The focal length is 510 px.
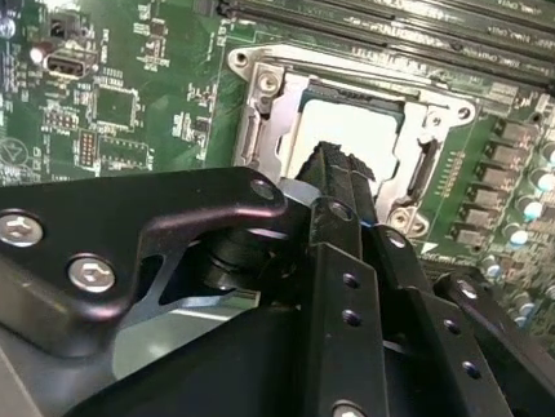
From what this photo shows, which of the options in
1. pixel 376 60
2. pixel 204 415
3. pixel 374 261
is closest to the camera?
pixel 204 415

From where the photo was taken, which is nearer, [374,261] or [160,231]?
[160,231]

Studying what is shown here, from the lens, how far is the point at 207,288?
107 millimetres

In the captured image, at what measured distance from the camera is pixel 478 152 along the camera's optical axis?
0.217m

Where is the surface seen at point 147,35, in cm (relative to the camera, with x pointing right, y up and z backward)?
(-4.9, 6.5, -19.4)

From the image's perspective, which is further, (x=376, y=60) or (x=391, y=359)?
(x=376, y=60)

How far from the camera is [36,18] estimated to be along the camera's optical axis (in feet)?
0.628

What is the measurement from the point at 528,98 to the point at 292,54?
0.099 m

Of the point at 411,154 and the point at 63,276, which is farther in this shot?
the point at 411,154

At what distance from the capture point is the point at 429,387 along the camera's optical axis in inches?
3.21

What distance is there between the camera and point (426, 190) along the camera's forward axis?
0.738 ft

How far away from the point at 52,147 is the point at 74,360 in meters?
0.166

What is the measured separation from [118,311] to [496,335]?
0.249 feet

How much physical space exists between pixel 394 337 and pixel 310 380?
0.118 ft

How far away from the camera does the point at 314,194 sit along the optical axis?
13.3 centimetres

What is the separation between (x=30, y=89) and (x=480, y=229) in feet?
0.661

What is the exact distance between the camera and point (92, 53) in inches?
7.76

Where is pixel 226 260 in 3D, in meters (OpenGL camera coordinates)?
(-0.011, -0.011, -0.107)

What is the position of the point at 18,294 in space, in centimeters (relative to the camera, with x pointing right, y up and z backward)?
(-3.3, -1.1, -6.6)

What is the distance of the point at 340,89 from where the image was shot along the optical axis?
0.201 metres

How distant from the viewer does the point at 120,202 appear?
0.283 ft

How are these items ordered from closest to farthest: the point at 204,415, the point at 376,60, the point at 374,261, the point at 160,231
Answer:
the point at 204,415
the point at 160,231
the point at 374,261
the point at 376,60

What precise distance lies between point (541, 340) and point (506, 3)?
17.7 centimetres
